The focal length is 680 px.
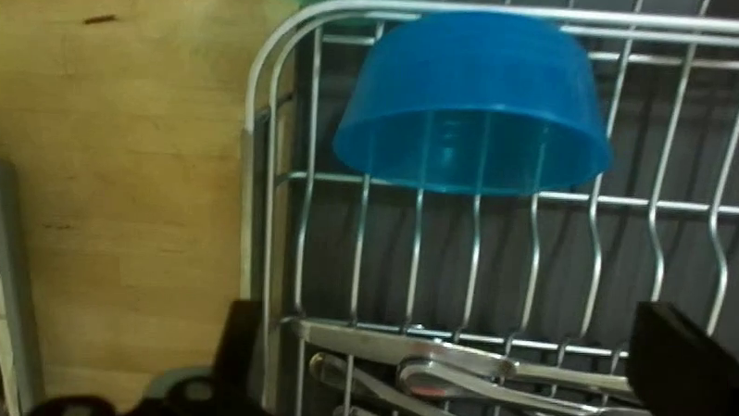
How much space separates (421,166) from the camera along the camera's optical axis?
1.234 ft

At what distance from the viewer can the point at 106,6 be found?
406mm

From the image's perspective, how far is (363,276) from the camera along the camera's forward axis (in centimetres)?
42.4

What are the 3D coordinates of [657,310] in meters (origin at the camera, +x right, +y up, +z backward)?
(0.063, -0.023, -0.152)

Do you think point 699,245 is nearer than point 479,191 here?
No

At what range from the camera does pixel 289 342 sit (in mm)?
434

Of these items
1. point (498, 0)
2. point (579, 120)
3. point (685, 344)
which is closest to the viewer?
point (685, 344)

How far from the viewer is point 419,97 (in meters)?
0.261

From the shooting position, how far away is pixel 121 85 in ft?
1.374

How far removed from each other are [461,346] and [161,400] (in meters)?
0.317

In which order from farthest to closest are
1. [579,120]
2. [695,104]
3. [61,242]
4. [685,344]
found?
[61,242], [695,104], [579,120], [685,344]

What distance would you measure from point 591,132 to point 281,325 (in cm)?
22.8

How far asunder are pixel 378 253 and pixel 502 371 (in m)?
0.102

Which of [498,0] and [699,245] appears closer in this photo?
[498,0]

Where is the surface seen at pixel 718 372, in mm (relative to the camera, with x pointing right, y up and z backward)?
(64, -31, -129)

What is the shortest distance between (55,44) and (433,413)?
0.326 metres

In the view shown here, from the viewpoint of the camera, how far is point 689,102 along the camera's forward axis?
38.6cm

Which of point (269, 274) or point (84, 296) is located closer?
point (269, 274)

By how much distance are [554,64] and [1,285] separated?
0.367m

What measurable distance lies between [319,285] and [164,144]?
13.4 cm

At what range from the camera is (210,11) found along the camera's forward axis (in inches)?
15.88

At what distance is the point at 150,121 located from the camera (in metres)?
0.425

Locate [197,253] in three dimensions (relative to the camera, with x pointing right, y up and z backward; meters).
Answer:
(-0.116, -0.031, -0.450)
